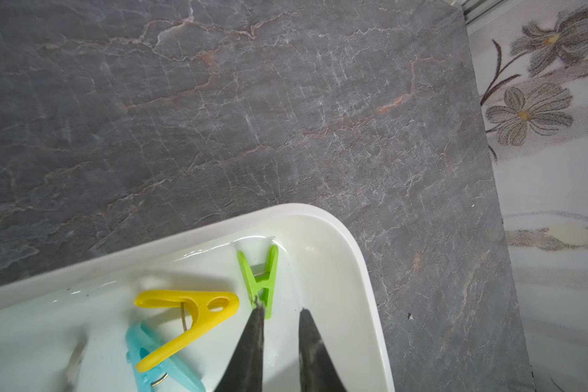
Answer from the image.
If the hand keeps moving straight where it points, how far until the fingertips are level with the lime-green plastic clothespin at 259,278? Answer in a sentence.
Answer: Counting only the direction the gripper points, the lime-green plastic clothespin at 259,278 is ahead of the jaw tips by 5.1 cm.
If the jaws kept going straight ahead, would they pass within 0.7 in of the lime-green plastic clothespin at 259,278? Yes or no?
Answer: No
